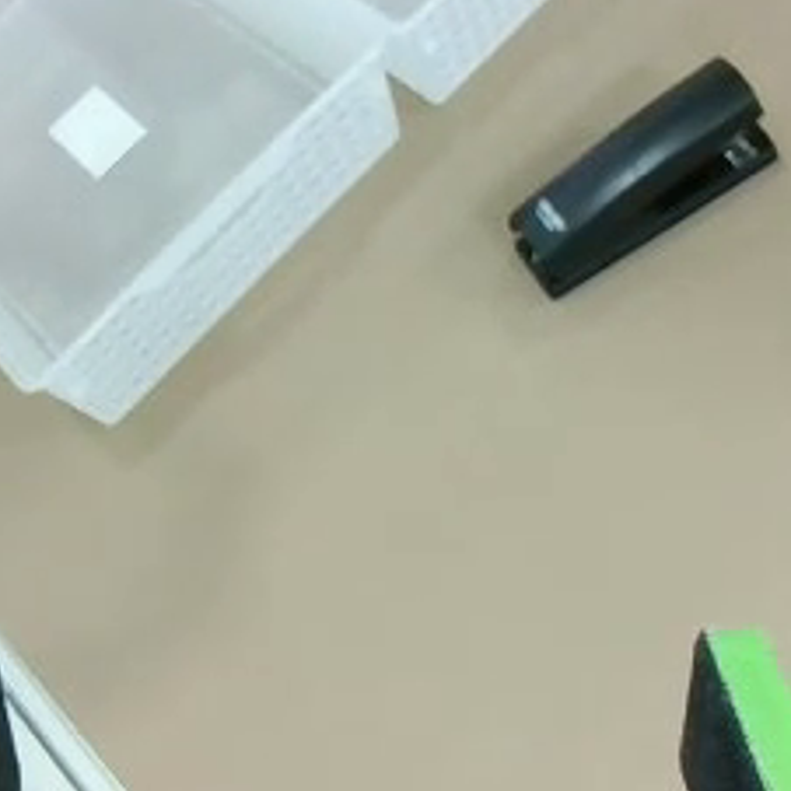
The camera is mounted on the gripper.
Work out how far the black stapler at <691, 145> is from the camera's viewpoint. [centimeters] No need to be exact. 49 cm
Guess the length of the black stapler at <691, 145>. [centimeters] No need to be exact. 12 cm
